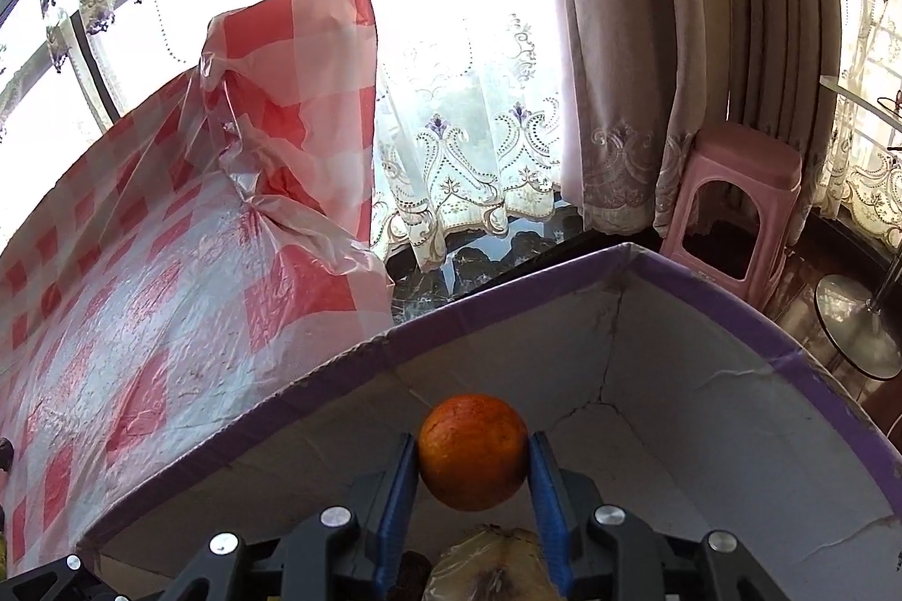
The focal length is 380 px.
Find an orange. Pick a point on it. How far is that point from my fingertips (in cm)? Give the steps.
Where the fingertips would meet: pixel (476, 456), depth ≈ 12.9 cm
Orange: pixel (473, 439), depth ≈ 10.9 cm
Forward = object depth - fingertip depth = 10.9 - 12.9 = -2.0 cm
Right of the fingertips ≈ -0.1 cm
Down from the fingertips ≈ -1.1 cm
Straight-line distance = √(forward² + right² + down²) = √((-2.0)² + (-0.1)² + (-1.1)²) = 2.3 cm
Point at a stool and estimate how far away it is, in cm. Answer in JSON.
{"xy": [742, 156], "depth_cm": 60.2}
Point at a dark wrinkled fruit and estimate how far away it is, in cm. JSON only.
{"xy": [404, 599], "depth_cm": 14.6}
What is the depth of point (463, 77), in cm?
70.2
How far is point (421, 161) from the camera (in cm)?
86.6
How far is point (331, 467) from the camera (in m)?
0.15
